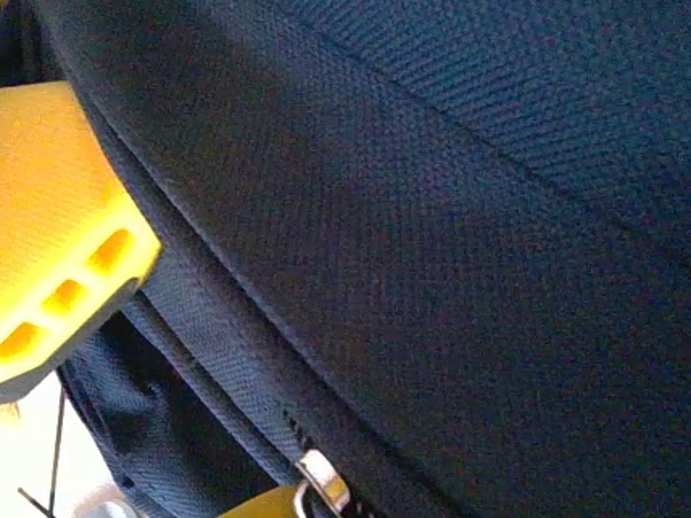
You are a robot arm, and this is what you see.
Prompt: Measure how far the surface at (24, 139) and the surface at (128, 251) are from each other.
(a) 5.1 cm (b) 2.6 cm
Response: b

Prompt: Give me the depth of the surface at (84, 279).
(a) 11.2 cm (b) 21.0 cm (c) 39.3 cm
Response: a

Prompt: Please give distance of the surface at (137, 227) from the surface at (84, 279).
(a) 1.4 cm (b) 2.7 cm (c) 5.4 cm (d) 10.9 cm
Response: a

